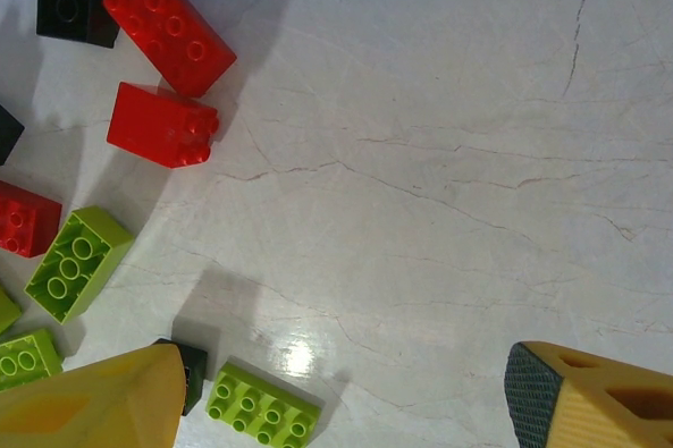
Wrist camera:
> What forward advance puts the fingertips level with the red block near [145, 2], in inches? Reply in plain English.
For the fingertips to be even with the red block near [145, 2], the arm must advance 6.6 inches.
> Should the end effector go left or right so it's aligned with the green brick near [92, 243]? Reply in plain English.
The green brick near [92, 243] lies to the gripper's left.
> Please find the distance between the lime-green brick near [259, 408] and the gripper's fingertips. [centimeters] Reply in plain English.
The gap from the gripper tips to the lime-green brick near [259, 408] is around 19.1 centimeters.
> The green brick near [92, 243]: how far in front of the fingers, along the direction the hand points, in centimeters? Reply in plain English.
Projected onto the approach axis, the distance from the fingertips to the green brick near [92, 243] comes to 14.3 centimeters.
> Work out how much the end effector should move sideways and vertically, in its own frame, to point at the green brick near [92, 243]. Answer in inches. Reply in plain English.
The alignment correction needed for the green brick near [92, 243] in the gripper's own frame is 5.5 inches left and 2.3 inches down.
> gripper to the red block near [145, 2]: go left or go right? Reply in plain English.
The side of the gripper that the red block near [145, 2] is on is the left.
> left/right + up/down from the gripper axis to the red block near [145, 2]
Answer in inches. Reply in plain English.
Aligning the claw with the red block near [145, 2] in gripper coordinates takes 3.8 inches left and 2.5 inches up.
